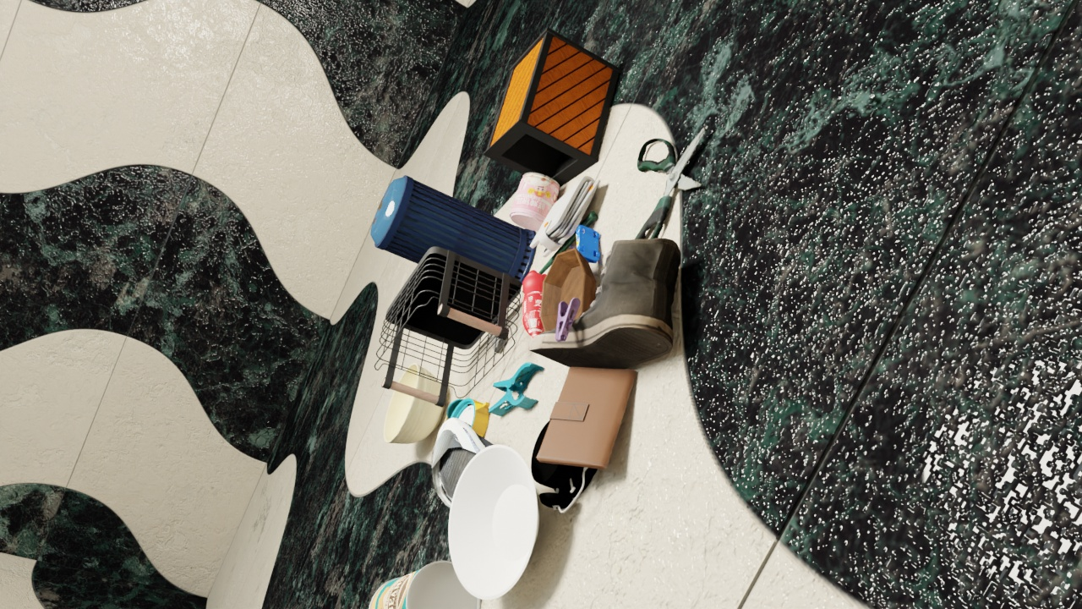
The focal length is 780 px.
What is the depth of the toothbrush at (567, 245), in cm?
116.7
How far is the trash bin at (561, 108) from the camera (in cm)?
125.1
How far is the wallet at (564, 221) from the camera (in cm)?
114.2
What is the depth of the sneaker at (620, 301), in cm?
88.5
